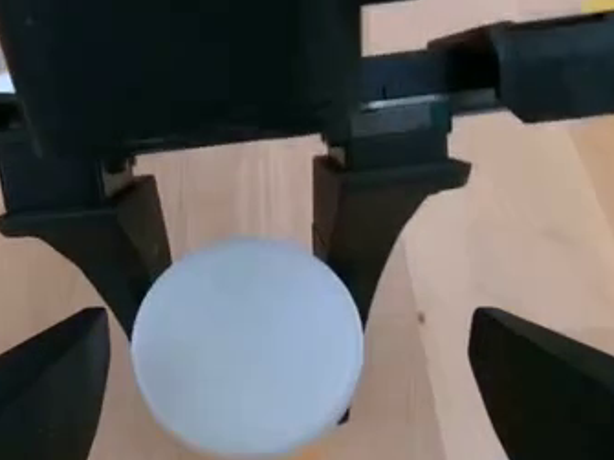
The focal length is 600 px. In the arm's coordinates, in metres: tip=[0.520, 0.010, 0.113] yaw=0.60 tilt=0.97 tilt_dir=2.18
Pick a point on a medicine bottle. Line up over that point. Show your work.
Medicine bottle: at (248, 350)
Where the gripper would land: (287, 339)
Error right in the image ≈ -0.008 m
Error up in the image ≈ -0.002 m
Image right, in the arm's axes = (cos(yaw), sin(yaw)) = (cos(0.60), sin(0.60)) = (0.825, 0.565)
Image up, in the arm's axes = (-sin(yaw), cos(yaw)) = (-0.565, 0.825)
Move = error right × image right + error up × image up = -0.008 × (0.825, 0.565) + (-0.002) × (-0.565, 0.825) = (-0.005, -0.006) m
New position = tip + move = (0.520, 0.010) + (-0.005, -0.006) = (0.515, 0.004) m
Distance to move = √((-0.005)² + (-0.006)²) = 0.008 m
Lined up to begin with (within 0.02 m)? 0.008 < 0.02, so yes
